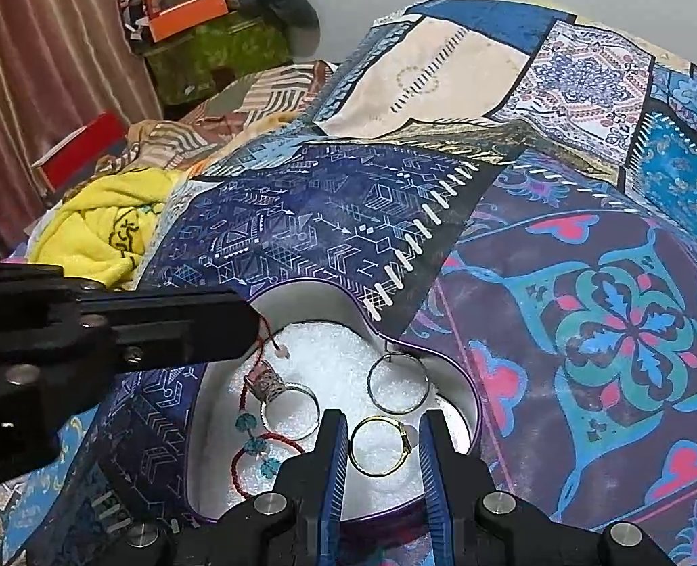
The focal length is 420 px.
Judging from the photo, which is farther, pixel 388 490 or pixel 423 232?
pixel 423 232

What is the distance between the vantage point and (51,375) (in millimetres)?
63

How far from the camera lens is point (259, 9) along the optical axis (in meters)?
1.343

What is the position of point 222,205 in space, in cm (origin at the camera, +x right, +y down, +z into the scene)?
(-8.6, -5.3, 27.4)

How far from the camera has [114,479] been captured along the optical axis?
0.149m

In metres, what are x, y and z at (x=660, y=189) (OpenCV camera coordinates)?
(0.305, -0.101, 0.322)

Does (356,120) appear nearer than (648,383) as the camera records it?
No

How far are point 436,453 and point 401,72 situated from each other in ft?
1.664

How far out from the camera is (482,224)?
0.661 feet

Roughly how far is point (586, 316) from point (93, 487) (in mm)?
235

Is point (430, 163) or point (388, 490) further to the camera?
point (430, 163)

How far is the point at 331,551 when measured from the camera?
7.1 centimetres

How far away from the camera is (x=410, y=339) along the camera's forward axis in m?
0.183

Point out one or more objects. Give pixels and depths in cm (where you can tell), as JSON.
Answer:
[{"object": "thin silver ring", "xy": [398, 382]}, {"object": "wide silver ring", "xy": [290, 408]}, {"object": "red cord bracelet", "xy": [254, 450]}, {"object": "purple heart-shaped tin", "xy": [461, 398], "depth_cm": 13.1}, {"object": "patchwork bedspread", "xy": [626, 314], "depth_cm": 15.2}, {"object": "gold ring", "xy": [382, 446]}]

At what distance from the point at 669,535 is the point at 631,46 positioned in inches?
25.99

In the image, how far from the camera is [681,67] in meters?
0.428

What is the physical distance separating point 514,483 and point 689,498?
0.253 feet

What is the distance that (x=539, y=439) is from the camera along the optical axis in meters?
0.139
